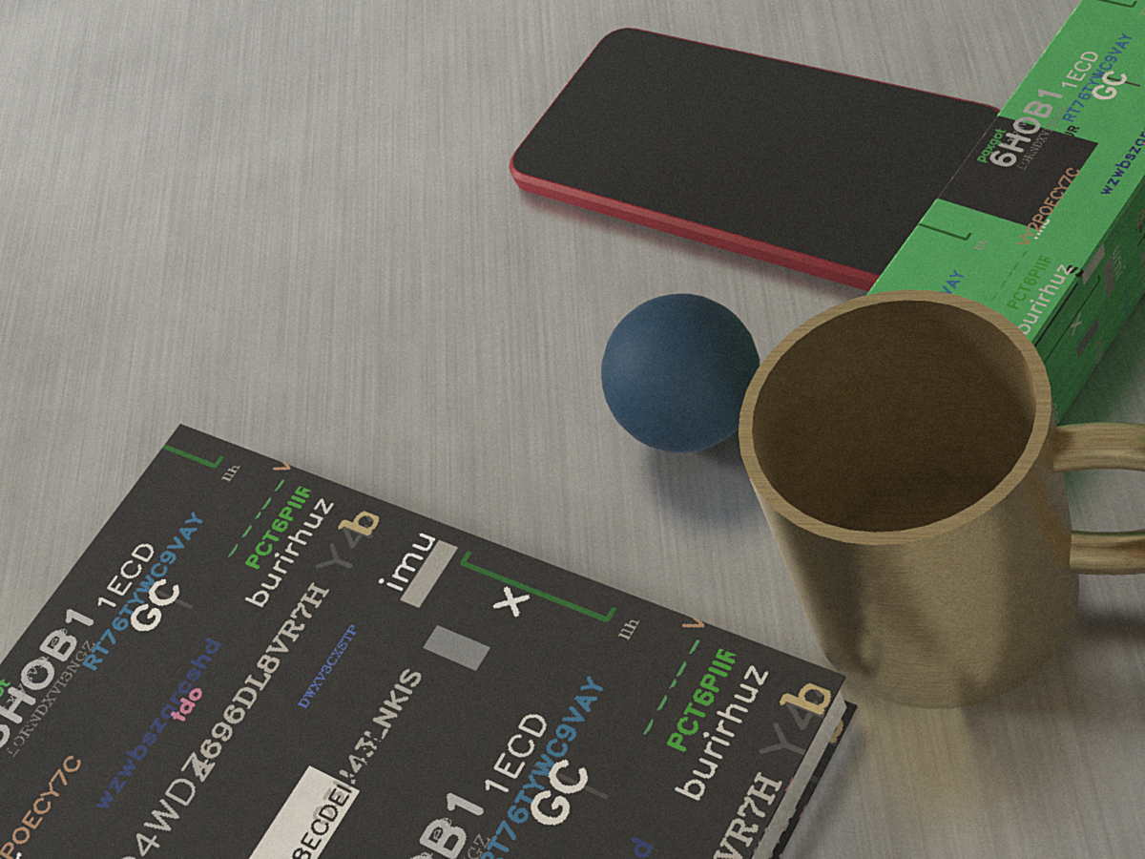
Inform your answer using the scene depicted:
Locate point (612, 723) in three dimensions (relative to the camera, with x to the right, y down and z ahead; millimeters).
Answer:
(9, 71, 410)

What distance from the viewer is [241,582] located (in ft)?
1.546

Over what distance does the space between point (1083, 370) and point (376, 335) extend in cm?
21.5

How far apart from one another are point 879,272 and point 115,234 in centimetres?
27.8

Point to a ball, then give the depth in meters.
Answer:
(678, 372), 0.438 meters

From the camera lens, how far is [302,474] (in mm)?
487

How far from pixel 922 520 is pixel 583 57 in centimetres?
22.7

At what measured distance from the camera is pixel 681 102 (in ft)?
1.770

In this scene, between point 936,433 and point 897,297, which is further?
point 936,433

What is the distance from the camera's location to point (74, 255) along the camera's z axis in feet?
1.977

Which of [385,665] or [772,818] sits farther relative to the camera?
[385,665]

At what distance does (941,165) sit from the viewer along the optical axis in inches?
19.33

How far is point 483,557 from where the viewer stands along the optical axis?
0.451 m

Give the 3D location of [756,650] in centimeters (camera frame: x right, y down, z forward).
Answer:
(4.4, 5.3, 41.0)

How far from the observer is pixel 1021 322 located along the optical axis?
0.411m

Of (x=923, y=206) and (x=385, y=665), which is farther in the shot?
(x=923, y=206)

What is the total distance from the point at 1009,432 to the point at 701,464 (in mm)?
93

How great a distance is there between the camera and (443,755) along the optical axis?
0.420 metres
